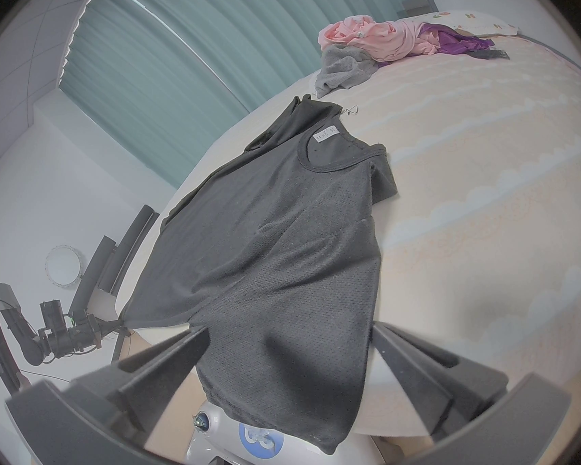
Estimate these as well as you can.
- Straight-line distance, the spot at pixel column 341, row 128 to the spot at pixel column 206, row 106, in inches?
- 72.4 inches
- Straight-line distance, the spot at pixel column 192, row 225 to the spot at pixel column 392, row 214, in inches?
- 13.5 inches
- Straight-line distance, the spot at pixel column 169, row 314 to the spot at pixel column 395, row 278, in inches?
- 10.2 inches
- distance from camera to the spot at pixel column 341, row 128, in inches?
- 8.1 inches
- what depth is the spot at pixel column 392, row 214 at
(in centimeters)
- 11.3 centimeters
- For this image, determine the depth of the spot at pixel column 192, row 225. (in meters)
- 0.326 meters
